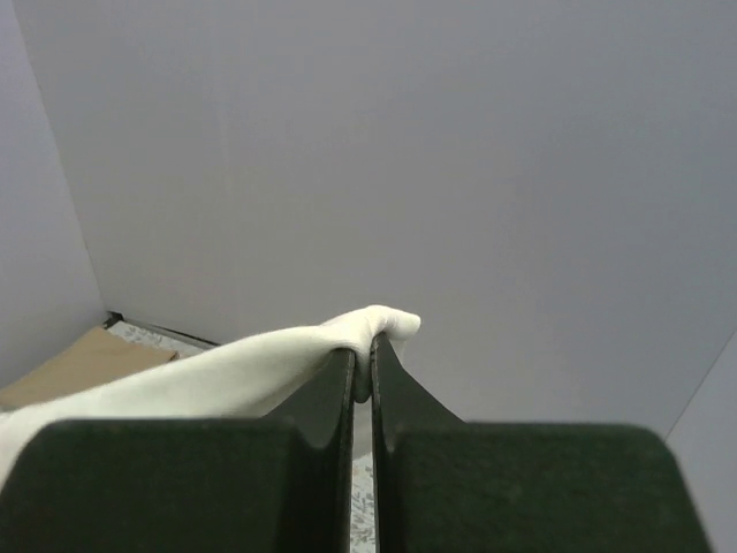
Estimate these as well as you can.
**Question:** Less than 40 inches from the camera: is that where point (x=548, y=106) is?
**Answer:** Yes.

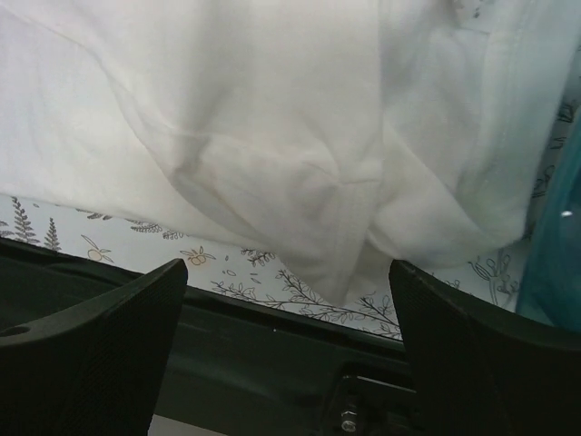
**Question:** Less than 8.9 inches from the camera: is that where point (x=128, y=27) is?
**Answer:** Yes.

